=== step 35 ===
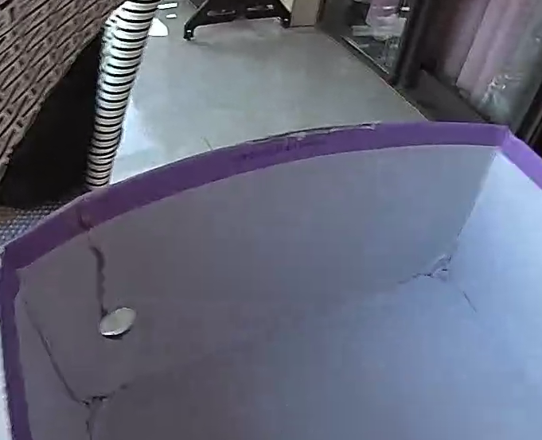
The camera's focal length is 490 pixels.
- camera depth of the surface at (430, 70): 142.0 cm.
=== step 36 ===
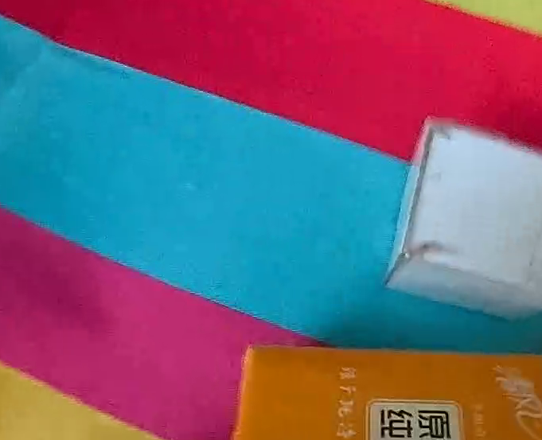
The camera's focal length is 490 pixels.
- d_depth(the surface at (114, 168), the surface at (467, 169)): 3.5 cm.
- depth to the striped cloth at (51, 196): 15.2 cm.
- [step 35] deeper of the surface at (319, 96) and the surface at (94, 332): The surface at (319, 96).
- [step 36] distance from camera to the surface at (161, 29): 18.0 cm.
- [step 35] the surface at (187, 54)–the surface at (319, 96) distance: 49.2 cm.
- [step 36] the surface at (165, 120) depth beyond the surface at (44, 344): 3.3 cm.
